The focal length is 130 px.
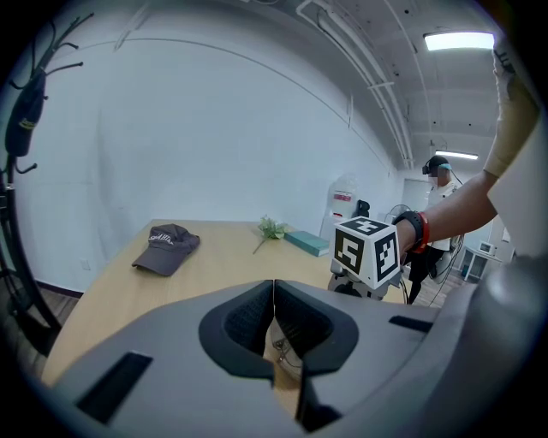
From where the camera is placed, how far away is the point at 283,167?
119.0cm

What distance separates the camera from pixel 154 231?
345 millimetres

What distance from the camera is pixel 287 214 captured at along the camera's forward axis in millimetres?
1332

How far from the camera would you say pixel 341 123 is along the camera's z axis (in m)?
1.510

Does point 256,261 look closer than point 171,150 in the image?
Yes

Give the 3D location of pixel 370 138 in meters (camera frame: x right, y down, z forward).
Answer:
(1.923, -1.603, 2.026)

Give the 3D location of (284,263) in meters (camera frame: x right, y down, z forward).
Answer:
(0.038, 0.183, 0.498)

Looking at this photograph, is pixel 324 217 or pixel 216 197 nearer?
pixel 216 197

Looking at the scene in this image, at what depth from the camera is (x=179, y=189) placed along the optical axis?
0.783 m

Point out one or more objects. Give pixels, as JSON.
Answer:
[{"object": "person", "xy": [438, 172]}]

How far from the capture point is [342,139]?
1582 millimetres

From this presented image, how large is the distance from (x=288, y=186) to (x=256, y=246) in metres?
0.833

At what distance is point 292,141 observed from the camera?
3.862ft

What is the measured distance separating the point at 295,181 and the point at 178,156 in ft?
3.456

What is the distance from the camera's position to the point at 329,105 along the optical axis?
4.392 ft

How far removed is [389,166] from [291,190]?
12.064 ft

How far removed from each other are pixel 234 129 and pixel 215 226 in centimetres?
76.1

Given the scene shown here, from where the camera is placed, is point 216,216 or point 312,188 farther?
point 312,188
